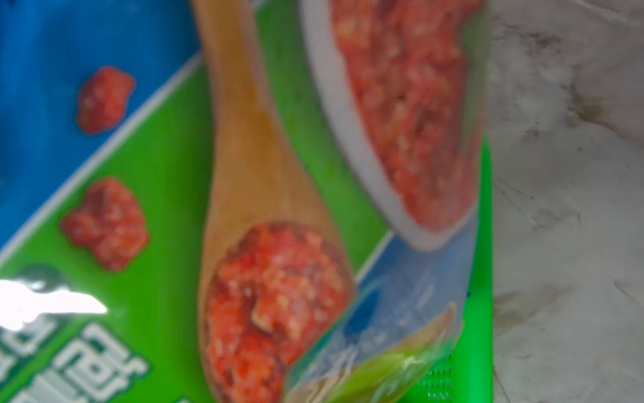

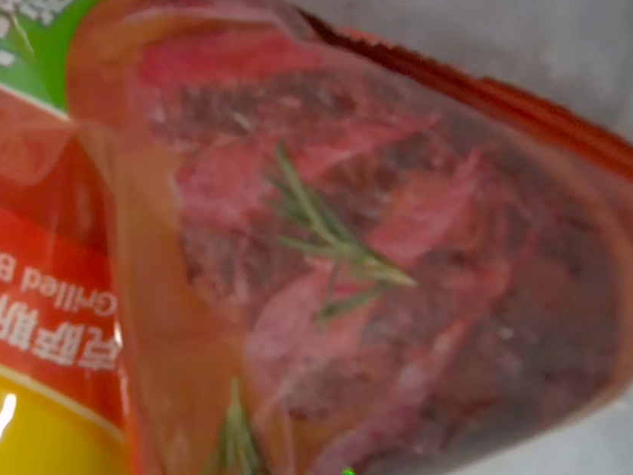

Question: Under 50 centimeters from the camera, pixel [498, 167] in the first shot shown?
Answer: yes

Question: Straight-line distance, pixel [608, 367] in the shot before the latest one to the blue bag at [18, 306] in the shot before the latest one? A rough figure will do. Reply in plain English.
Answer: The direct distance between pixel [608, 367] in the shot before the latest one and the blue bag at [18, 306] in the shot before the latest one works out to 34 centimeters.

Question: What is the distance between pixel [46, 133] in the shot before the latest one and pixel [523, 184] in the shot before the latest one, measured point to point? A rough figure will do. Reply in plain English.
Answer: Pixel [523, 184] in the shot before the latest one lies at a distance from pixel [46, 133] in the shot before the latest one of about 32 centimeters.

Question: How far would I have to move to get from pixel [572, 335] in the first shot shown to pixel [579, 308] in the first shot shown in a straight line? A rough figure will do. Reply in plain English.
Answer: A straight line from pixel [572, 335] in the first shot shown to pixel [579, 308] in the first shot shown would be 2 centimeters long.

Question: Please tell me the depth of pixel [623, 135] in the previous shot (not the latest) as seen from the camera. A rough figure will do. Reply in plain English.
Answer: Pixel [623, 135] in the previous shot (not the latest) lies at roughly 29 centimeters from the camera.

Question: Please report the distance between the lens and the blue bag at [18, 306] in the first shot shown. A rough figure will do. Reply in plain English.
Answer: Measured from the camera, the blue bag at [18, 306] in the first shot shown is 4 centimeters away.

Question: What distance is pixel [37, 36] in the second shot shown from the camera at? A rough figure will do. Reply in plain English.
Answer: The depth of pixel [37, 36] in the second shot shown is 9 centimeters.

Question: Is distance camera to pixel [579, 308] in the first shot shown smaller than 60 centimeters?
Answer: yes

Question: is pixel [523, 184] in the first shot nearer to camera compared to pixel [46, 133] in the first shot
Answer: no

